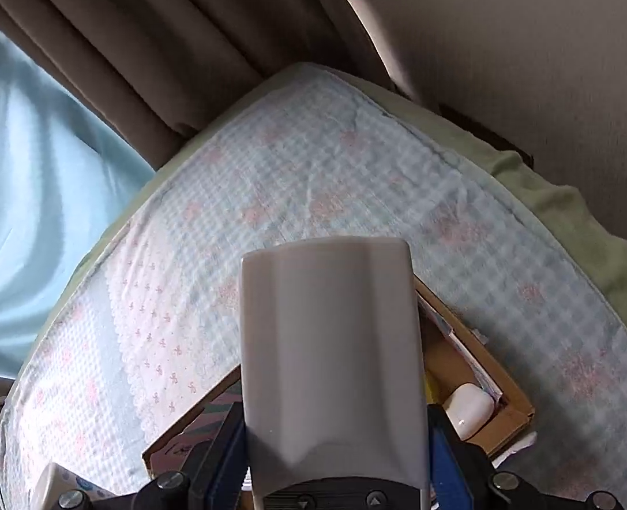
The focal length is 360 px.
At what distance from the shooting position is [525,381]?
9.97 inches

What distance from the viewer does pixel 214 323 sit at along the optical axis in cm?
44.3

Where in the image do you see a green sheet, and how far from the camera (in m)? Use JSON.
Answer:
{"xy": [623, 263], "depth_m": 0.257}

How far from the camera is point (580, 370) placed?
0.757ft

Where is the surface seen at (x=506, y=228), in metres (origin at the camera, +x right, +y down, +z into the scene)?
(0.190, -0.033, 0.316)

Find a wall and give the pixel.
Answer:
[623, 72]

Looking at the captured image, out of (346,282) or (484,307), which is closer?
(346,282)

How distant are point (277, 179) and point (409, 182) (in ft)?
0.64

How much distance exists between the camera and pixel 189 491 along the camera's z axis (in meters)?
0.07

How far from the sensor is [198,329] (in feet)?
1.49

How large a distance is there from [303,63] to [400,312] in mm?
704

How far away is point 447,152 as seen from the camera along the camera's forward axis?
0.40m

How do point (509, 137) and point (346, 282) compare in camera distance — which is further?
point (509, 137)

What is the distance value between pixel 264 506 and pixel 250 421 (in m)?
0.03

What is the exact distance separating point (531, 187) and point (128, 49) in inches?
28.00

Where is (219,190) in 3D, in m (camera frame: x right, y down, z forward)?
(-0.153, -0.109, 0.564)

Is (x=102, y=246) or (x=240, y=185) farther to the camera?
(x=102, y=246)

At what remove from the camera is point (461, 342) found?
0.22 metres

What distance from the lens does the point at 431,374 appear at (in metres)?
0.29
